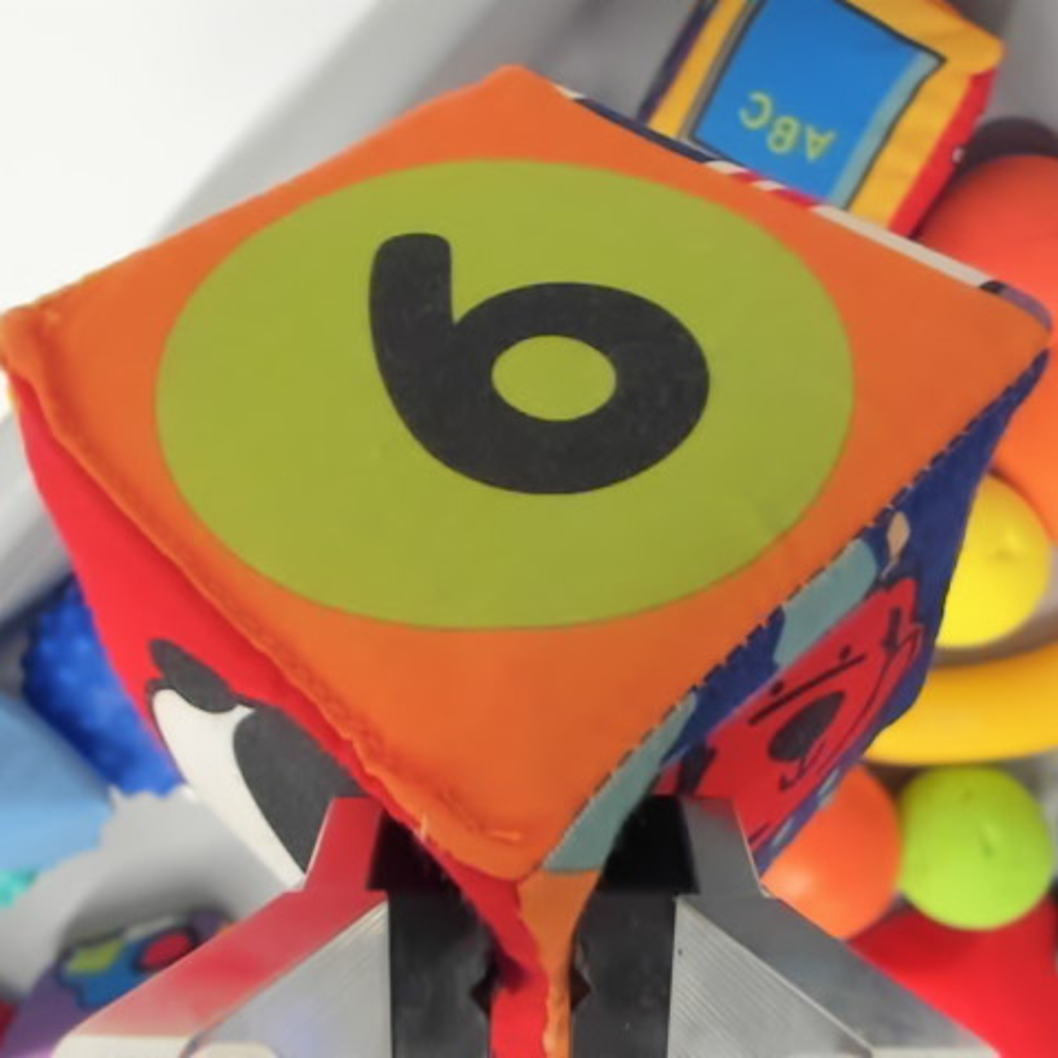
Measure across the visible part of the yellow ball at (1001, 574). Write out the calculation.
True size ≈ 5.0 cm
Edge pixels: (984, 641), (1022, 498)
Size in pixels = √((1022 − 984)² + (641 − 498)²) = 148 px
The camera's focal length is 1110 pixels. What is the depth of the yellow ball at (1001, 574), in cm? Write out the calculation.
Distance from the camera = focal length × true size ÷ size in pixels = 1110 × 5.0 ÷ 148 = 37.5 cm
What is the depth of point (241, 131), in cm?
38.1
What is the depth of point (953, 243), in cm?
35.2
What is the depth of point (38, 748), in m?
0.350
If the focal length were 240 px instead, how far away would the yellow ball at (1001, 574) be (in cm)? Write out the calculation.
Distance from the camera = focal length × true size ÷ size in pixels = 240 × 5.0 ÷ 148 = 8.1 cm
